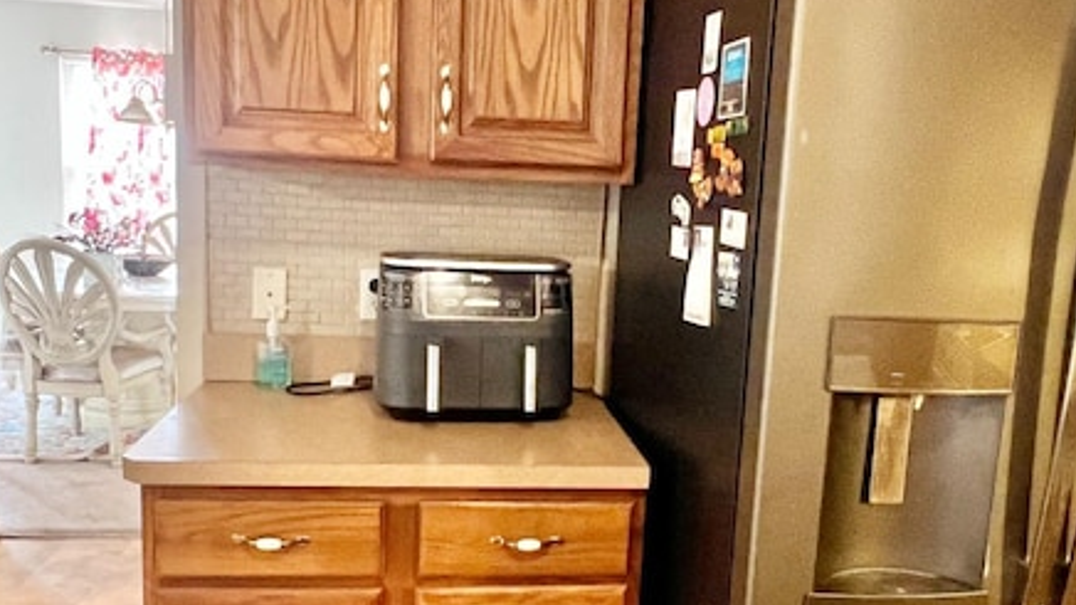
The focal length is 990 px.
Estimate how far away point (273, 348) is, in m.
2.05
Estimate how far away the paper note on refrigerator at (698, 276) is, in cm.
151.3
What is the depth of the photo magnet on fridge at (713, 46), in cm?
150.8
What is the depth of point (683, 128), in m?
1.62
